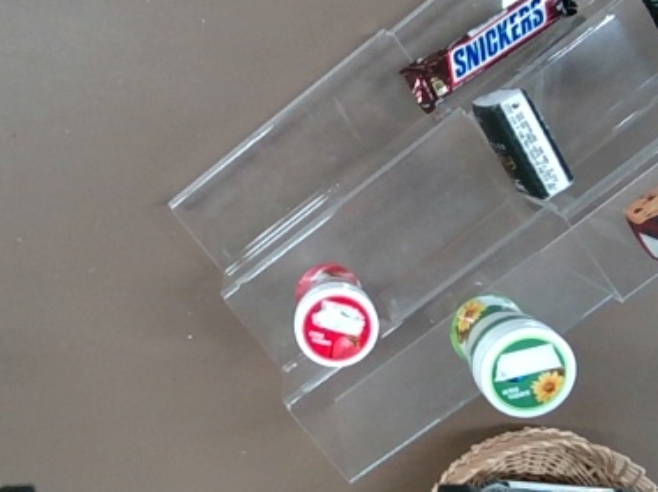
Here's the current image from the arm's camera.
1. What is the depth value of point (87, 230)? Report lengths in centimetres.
59.1
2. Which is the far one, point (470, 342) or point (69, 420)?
point (69, 420)
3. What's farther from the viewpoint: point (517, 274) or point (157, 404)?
point (157, 404)
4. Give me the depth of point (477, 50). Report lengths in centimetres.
50.3
